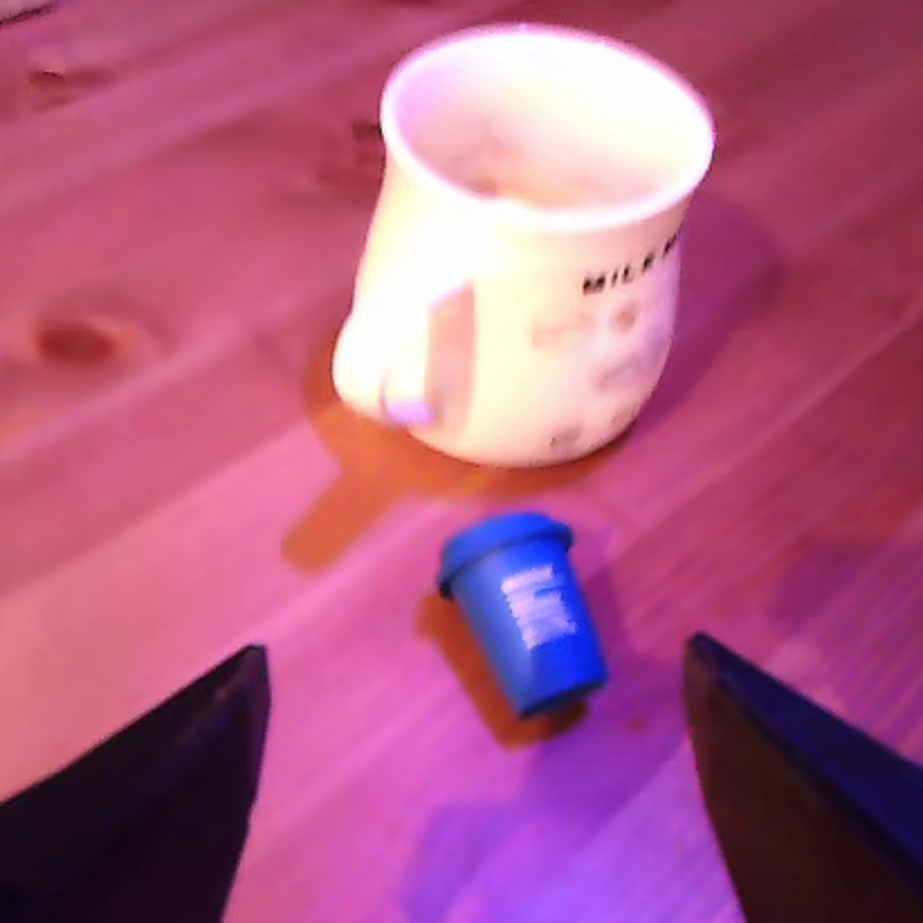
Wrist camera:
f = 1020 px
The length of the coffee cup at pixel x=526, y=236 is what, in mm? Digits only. 119
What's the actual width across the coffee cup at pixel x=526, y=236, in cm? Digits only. 8.1
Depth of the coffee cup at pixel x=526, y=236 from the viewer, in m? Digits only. 0.229
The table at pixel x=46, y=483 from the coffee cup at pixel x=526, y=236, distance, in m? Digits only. 0.148
